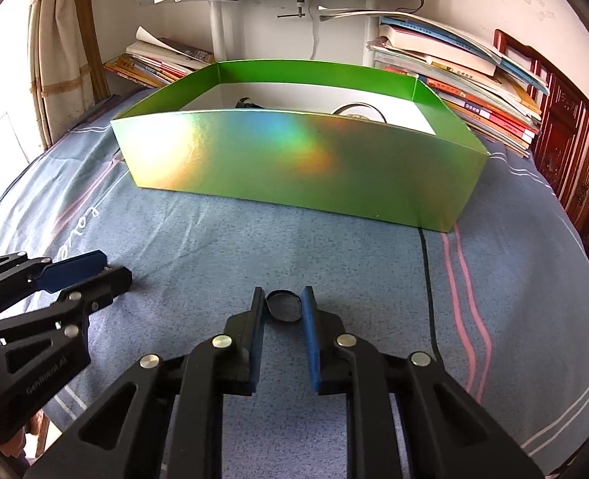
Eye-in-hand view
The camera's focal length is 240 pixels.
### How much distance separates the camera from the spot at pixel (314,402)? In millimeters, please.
around 97 millimeters

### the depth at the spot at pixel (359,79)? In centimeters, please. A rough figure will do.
around 26 centimeters

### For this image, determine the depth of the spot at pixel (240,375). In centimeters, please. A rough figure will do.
around 7 centimeters

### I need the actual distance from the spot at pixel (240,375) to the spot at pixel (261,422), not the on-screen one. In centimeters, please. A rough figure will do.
around 5 centimeters

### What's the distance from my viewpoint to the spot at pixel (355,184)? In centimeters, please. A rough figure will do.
around 15 centimeters

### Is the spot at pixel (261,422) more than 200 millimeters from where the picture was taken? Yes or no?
no

